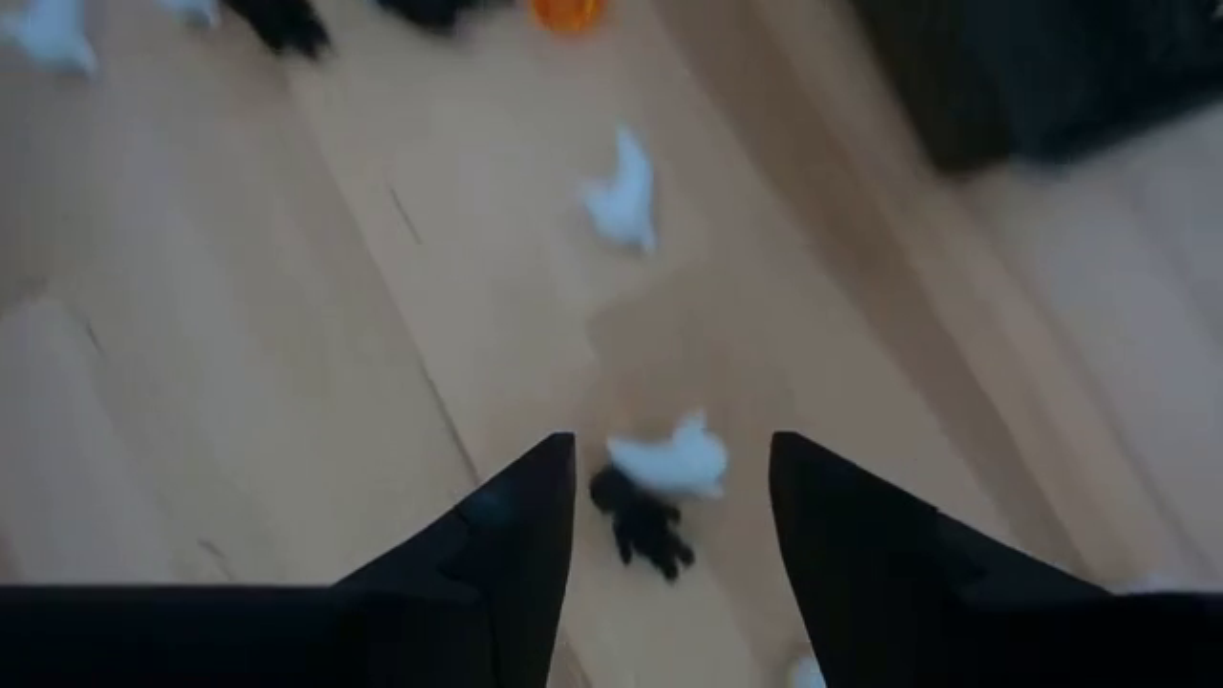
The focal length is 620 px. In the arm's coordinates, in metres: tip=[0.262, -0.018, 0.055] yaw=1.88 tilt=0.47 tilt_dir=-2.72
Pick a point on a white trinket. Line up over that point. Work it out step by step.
White trinket: pixel (673, 459)
Where the gripper would land: (671, 437)
Offset right in the picture: about 0.000 m
Offset up in the picture: about -0.005 m
Picture right, in the arm's axes = (cos(yaw), sin(yaw)) = (cos(1.88), sin(1.88)) = (-0.304, 0.953)
Picture up, in the arm's axes = (-sin(yaw), cos(yaw)) = (-0.953, -0.304)
Move = offset right * picture right + offset up * picture up = 0.000 * (-0.304, 0.953) + (-0.005) * (-0.953, -0.304) = (0.005, 0.002) m
New position = tip + move = (0.262, -0.018) + (0.005, 0.002) = (0.267, -0.016) m
Length of the move = sqrt(0.005^2 + 0.002^2) = 0.005 m
Lined up already (within 0.02 m)? 0.005 < 0.02, so yes
